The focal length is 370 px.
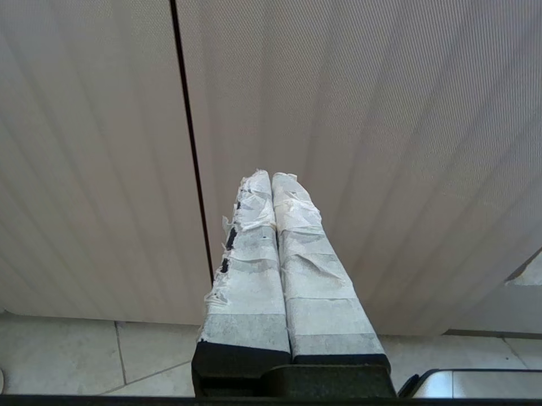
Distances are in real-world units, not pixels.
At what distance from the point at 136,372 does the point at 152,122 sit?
0.532m

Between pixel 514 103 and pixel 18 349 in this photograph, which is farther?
pixel 18 349

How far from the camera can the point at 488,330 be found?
0.685 meters

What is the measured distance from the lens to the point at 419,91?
0.282m

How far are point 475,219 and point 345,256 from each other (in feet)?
0.476

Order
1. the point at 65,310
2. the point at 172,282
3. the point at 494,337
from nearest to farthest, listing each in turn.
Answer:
the point at 172,282
the point at 65,310
the point at 494,337

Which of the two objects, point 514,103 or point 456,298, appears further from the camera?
point 456,298

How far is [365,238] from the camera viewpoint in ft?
1.419

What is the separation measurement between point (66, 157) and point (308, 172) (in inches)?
8.99

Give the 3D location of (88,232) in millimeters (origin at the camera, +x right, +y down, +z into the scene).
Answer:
(-223, 35, 429)

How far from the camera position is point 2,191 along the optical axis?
0.370 m

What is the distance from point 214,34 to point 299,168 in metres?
0.146

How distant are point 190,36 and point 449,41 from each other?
17.1 cm

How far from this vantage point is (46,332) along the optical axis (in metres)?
0.671

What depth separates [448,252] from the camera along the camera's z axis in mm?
458

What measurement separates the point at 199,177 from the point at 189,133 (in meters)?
0.057

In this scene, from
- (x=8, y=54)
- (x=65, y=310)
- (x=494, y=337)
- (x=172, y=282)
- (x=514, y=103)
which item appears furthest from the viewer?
(x=494, y=337)

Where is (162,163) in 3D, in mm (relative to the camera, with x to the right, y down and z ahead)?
(-102, -37, 338)

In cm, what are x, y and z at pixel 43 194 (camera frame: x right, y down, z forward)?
(-24.5, -0.9, 37.5)

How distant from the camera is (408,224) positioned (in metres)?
0.413

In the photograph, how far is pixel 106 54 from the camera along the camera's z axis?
0.252m

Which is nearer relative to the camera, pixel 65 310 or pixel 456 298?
pixel 456 298

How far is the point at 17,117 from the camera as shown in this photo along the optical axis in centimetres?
29.5
